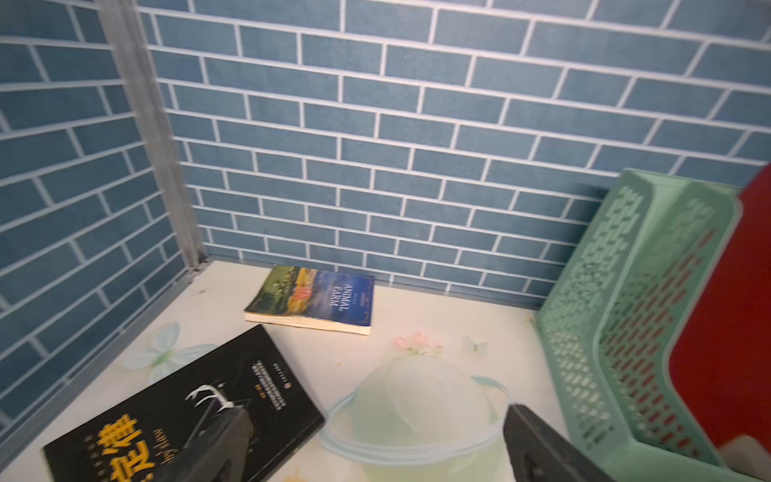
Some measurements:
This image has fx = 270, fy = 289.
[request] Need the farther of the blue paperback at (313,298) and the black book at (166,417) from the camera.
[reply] The blue paperback
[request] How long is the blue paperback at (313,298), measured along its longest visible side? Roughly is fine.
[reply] ~8 in
